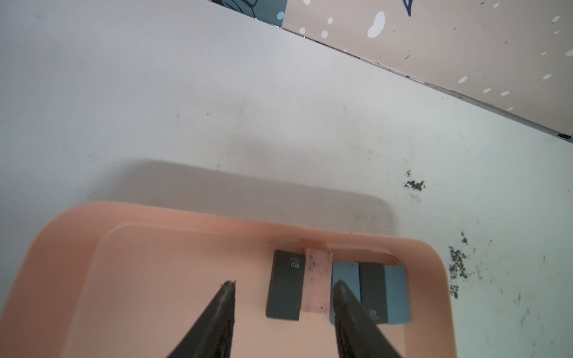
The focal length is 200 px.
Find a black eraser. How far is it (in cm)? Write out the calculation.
Pixel: (284, 285)
Opposite edges: (269, 283), (302, 287)
Size in pixels = √((302 - 269)² + (287 - 283)²) = 33 px
True size ≈ 2.6 cm
Distance from the camera = focal length · true size / size in pixels = 200 · 2.6 / 33 = 15.8 cm
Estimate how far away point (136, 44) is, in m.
0.185
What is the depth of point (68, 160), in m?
0.149
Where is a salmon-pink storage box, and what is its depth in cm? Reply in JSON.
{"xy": [62, 236], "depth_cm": 11.3}
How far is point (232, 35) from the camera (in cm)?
21.5
